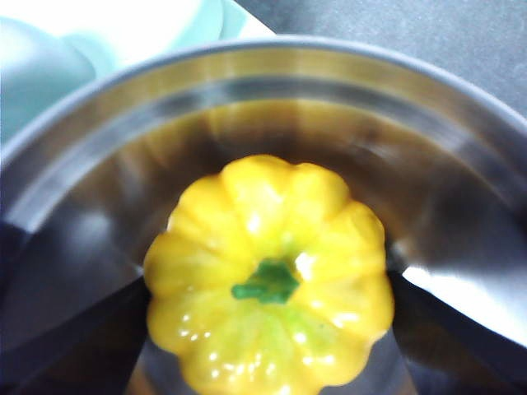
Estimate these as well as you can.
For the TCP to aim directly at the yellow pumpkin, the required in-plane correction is zero centimetres left and two centimetres up.
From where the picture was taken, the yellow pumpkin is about ten centimetres away.
